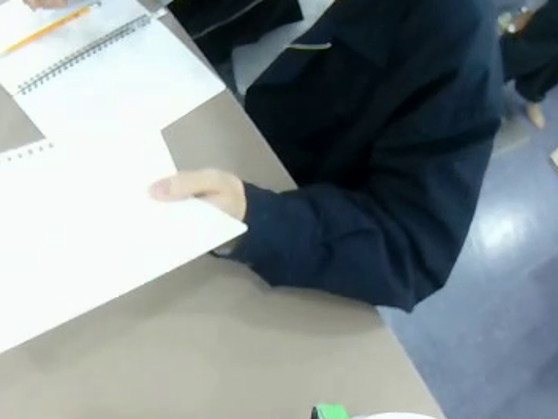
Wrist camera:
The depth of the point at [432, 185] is 0.551 meters.
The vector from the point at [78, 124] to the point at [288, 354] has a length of 0.338 meters.
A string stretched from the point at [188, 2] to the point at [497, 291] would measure 1.355 meters.
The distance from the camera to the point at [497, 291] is 1.719 meters.
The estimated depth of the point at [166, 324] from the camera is 0.544 meters.
